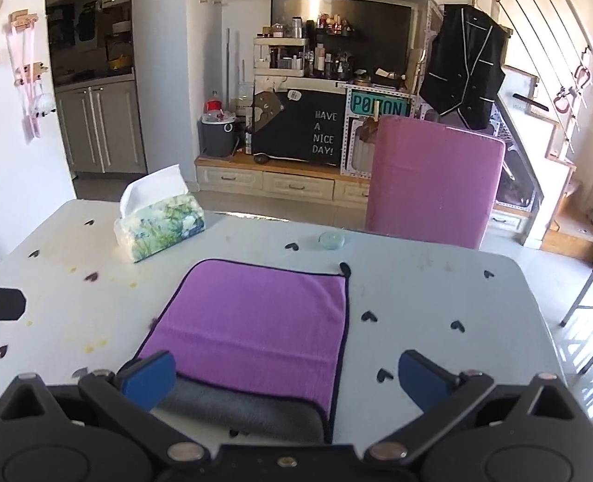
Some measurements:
Looking at pixel column 579, row 200 and pixel column 146, row 344, the one further back is pixel column 579, row 200.
Measured from the camera, pixel column 357, row 55 is 2.1 meters away.
The real-world distance between pixel column 357, row 55 and pixel column 146, row 344 is approximately 2.3 meters.
Measured from the camera, pixel column 66, row 90 is 2.2 meters away.
